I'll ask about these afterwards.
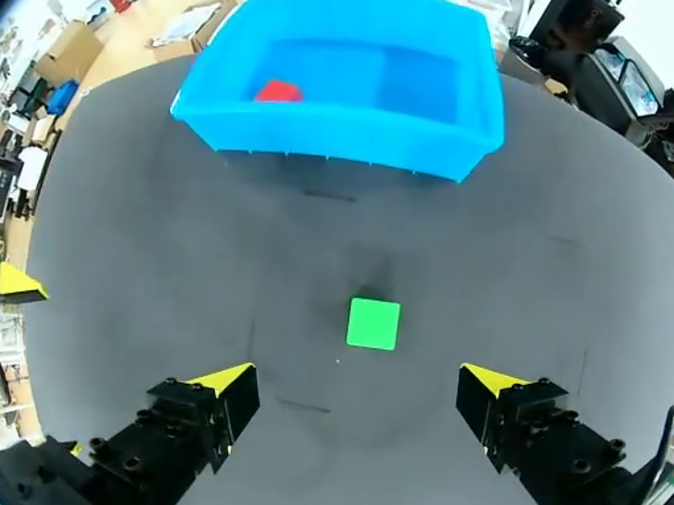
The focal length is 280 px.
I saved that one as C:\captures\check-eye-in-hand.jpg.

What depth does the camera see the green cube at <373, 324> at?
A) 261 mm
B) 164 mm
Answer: B) 164 mm
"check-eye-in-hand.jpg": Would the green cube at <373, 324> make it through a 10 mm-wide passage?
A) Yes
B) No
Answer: B) No
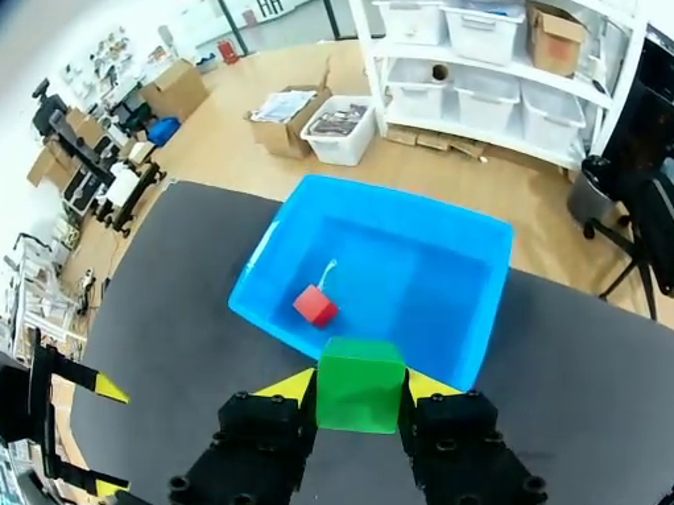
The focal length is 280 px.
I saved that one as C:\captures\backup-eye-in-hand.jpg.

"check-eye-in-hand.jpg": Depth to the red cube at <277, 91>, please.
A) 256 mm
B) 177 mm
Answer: B) 177 mm
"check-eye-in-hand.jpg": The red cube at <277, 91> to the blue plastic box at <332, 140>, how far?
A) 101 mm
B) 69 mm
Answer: B) 69 mm
